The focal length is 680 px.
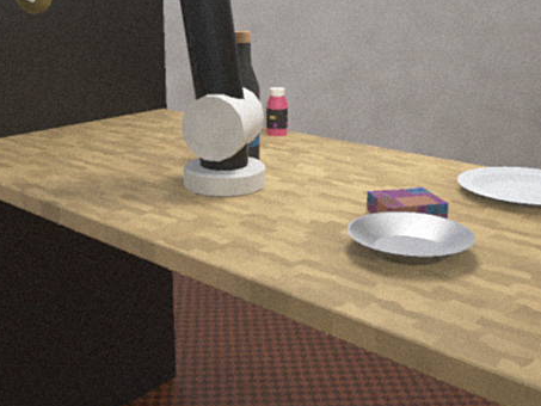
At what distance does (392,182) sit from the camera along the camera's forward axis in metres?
1.105

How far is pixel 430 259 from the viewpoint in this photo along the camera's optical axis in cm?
77.2

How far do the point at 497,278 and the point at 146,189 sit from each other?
21.31 inches

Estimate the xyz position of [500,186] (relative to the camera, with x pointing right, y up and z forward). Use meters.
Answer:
(0.354, 0.026, 1.071)

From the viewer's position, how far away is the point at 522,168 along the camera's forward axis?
112.4 cm

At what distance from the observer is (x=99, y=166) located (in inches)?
46.53

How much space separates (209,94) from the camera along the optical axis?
3.268ft

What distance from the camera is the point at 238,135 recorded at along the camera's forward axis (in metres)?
0.989

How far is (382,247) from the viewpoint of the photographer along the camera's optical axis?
82.7 centimetres

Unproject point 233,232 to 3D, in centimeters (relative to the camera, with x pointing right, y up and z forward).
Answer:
(-4.8, -3.7, 88.2)

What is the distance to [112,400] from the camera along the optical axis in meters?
1.797

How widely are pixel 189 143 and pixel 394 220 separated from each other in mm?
328

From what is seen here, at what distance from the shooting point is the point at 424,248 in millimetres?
825

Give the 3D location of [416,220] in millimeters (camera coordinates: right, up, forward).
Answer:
(185, -21, 881)
